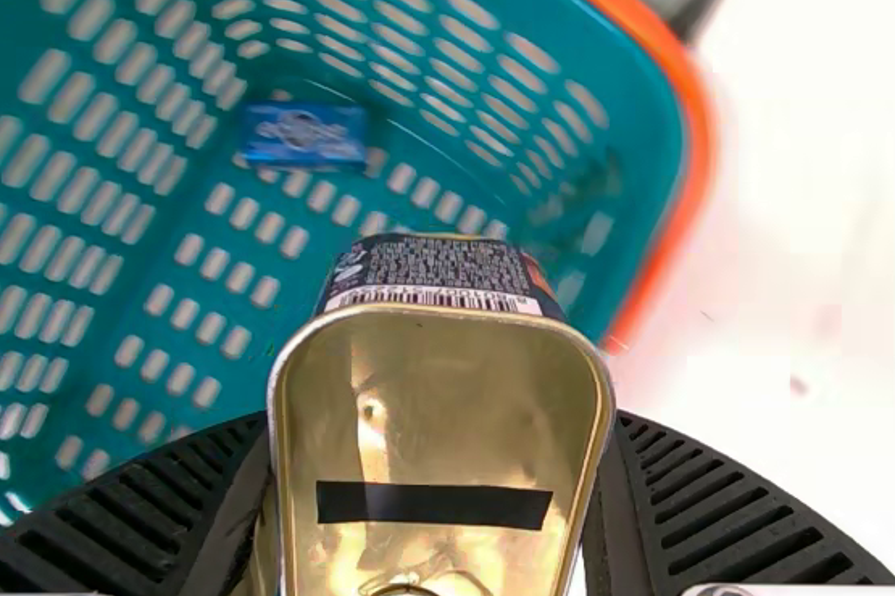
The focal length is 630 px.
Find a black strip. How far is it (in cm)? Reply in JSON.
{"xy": [345, 501], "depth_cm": 11.0}
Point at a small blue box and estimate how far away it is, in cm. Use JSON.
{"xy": [281, 132], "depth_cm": 38.4}
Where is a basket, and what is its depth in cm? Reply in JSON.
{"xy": [142, 268], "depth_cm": 38.4}
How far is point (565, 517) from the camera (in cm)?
11.5
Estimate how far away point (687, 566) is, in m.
0.084
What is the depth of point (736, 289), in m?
0.305
